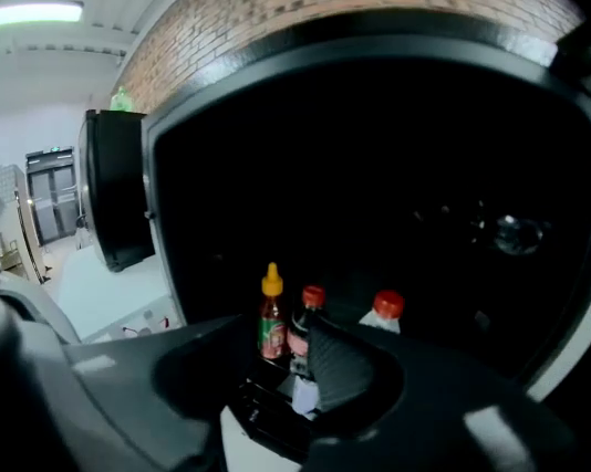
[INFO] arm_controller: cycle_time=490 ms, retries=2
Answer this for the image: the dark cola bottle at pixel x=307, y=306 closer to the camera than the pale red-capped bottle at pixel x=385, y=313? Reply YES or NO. NO
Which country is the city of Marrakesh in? Morocco
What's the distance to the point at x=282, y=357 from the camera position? roughly 262mm
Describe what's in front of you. My gripper is reaching towards some capped bottles in a dark, box-like space, with a bright room off to the left.
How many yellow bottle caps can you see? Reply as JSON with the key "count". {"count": 1}
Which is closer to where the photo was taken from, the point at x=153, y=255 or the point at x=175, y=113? the point at x=175, y=113
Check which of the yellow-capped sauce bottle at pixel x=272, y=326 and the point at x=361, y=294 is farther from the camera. the point at x=361, y=294
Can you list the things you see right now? I can see a few bottles, a dark open compartment, my gripper, a brick wall and a ceiling light.
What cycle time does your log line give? 490 ms
